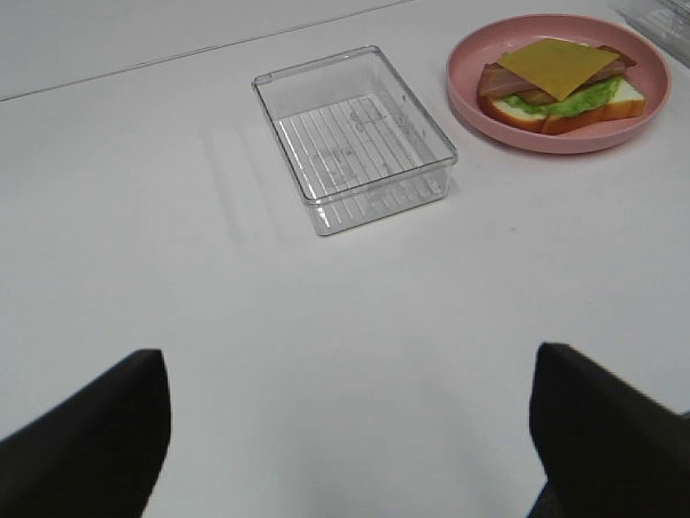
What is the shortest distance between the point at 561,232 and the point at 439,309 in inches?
5.02

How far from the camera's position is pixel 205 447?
14.57 inches

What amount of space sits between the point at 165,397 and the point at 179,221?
40.0 centimetres

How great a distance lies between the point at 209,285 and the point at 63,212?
0.574 feet

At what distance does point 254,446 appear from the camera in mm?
368

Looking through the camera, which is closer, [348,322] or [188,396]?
[188,396]

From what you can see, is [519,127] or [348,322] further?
[519,127]

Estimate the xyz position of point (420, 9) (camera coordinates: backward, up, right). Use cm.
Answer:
(-69.7, 31.2, 9.4)

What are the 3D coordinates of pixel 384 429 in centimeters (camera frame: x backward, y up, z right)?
(-36.8, -11.0, 2.6)

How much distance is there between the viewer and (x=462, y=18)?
67.6 centimetres

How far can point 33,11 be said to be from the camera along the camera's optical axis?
77.1 centimetres

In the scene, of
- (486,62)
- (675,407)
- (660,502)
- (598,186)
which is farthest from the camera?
(486,62)

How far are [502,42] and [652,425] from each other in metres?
0.606

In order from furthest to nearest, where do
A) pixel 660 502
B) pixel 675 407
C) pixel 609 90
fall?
1. pixel 609 90
2. pixel 675 407
3. pixel 660 502

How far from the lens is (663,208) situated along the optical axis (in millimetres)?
467

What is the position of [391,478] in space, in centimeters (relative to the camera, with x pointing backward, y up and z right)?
(-34.9, -13.3, 2.8)

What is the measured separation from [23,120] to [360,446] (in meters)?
0.514

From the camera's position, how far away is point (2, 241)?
19.75 inches

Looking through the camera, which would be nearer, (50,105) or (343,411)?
(343,411)

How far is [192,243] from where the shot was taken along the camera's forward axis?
48.3 cm

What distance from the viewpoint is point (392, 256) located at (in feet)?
1.501

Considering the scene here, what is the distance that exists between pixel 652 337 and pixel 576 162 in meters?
0.181

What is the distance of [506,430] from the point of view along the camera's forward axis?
36.1cm
